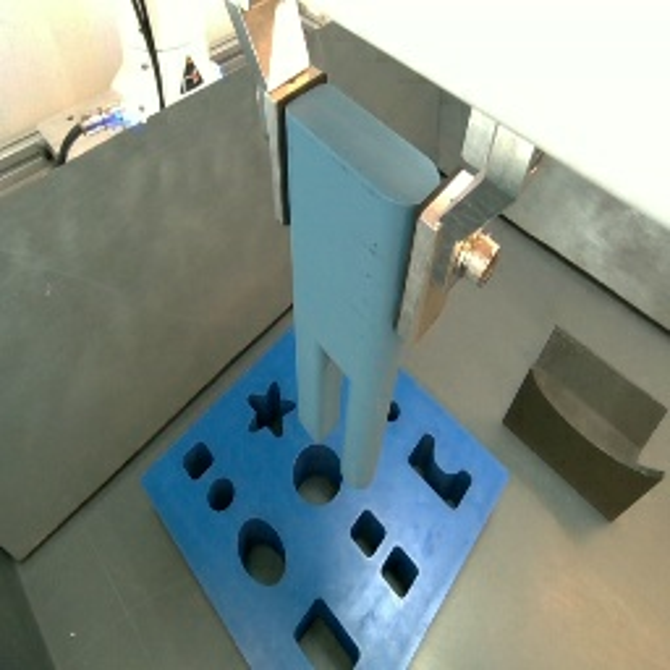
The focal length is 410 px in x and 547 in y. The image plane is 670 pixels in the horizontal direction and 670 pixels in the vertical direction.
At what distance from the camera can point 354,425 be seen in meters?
0.193

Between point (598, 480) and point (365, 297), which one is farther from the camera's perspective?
point (598, 480)

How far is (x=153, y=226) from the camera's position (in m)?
0.408

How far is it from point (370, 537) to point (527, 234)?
433mm

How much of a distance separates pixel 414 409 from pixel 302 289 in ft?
0.804

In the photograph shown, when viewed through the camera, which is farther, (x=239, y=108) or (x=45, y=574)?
(x=239, y=108)

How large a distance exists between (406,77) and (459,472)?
1.459 feet

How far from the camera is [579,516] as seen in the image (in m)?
0.398

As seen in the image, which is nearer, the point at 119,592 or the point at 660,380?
the point at 119,592

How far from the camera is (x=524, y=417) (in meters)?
0.418

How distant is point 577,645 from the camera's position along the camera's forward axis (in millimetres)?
345

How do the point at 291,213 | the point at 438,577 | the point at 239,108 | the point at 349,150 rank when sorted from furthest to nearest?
the point at 239,108, the point at 438,577, the point at 291,213, the point at 349,150

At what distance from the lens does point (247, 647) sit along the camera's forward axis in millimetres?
293

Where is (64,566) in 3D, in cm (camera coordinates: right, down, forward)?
(-23.6, 15.4, 36.3)

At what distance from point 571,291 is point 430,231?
1.747ft

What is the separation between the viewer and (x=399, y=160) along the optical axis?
120 millimetres

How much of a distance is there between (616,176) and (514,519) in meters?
0.388

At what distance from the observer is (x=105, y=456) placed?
392 millimetres

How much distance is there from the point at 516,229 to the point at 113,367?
1.817ft

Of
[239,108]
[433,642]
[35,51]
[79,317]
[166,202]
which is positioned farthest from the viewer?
[35,51]

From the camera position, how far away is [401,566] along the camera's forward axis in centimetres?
34.3

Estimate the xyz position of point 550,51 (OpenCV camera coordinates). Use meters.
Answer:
(0.035, -0.034, 0.064)

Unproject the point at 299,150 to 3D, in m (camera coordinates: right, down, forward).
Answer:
(-0.009, -0.046, 0.135)
